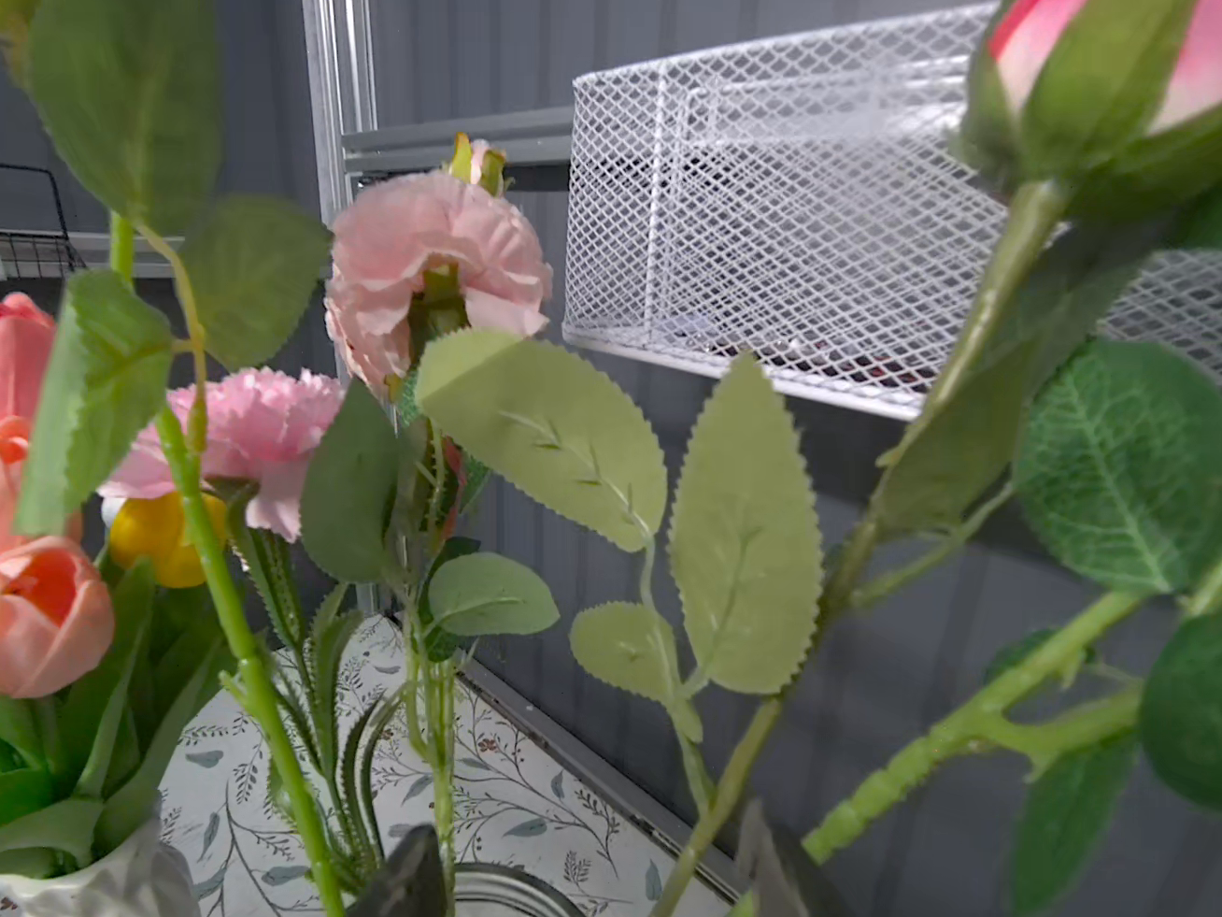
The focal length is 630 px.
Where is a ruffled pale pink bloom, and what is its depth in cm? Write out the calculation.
Position in the image: (419, 222)
Opposite edges: (325, 306), (533, 231)
Size in pixels = sqrt((533 - 325)^2 + (306 - 231)^2) = 221 px
Real size ≈ 7.2 cm
Distance from the camera = focal length * real size / size in pixels = 630 * 7.2 / 221 = 20.5 cm
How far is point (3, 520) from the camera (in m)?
0.162
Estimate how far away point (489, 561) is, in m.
0.178
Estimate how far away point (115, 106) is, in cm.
12.5
